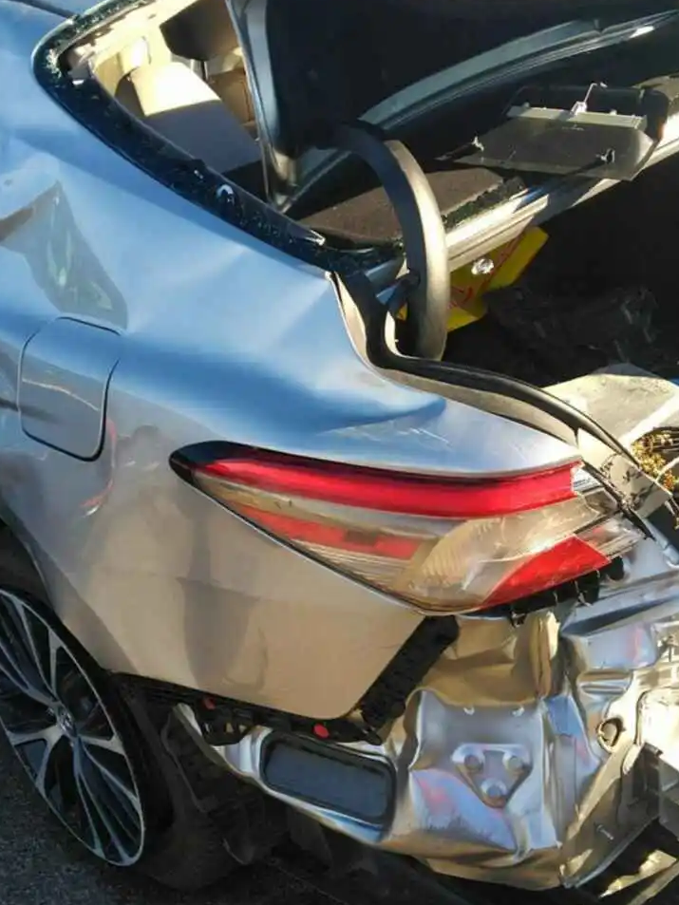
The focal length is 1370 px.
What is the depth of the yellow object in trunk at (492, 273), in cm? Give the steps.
Edge pixels: (542, 229), (449, 329)
True size ≈ 31.5 cm
Size in the image = √((542 − 449)² + (329 − 229)²) = 137 px
Depth = focal length × true size / size in the image = 1370 × 31.5 / 137 = 315.0 cm
